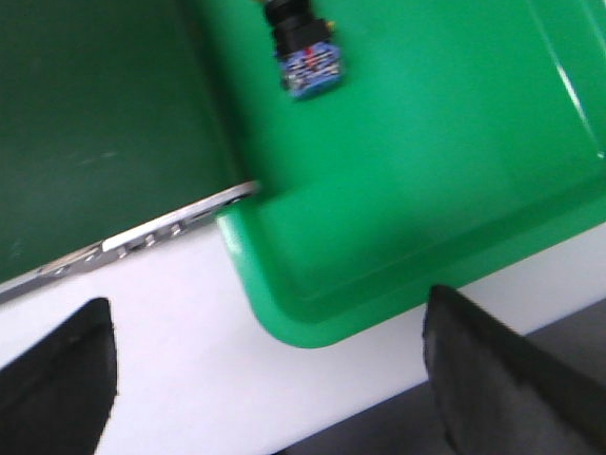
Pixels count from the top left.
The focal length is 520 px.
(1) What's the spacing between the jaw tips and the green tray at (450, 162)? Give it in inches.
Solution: 10 inches.
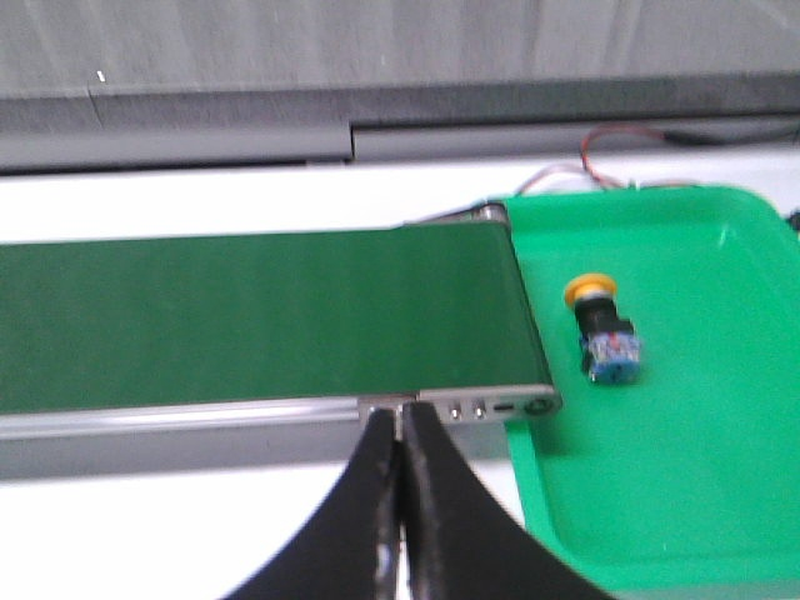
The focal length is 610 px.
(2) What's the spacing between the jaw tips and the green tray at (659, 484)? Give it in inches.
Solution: 12 inches.
